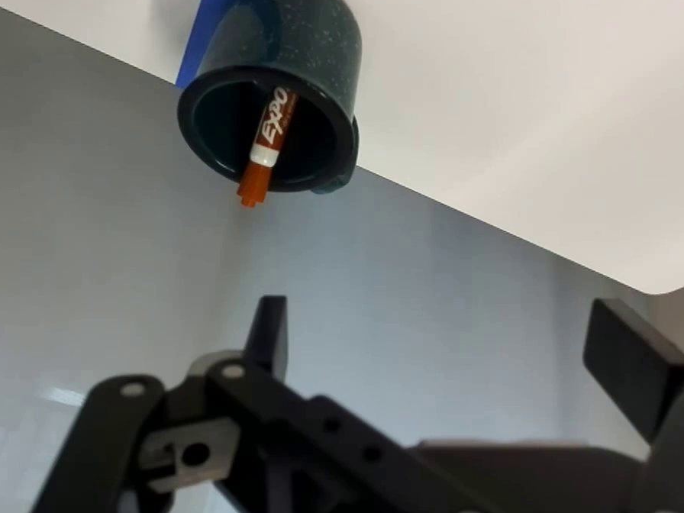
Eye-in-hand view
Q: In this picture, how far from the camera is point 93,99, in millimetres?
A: 1086
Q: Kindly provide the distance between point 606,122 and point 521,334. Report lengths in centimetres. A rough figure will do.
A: 105
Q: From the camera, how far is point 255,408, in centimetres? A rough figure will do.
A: 10
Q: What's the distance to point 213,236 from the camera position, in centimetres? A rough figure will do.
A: 110
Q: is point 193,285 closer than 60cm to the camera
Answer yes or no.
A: No
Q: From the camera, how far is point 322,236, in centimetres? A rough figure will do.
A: 122
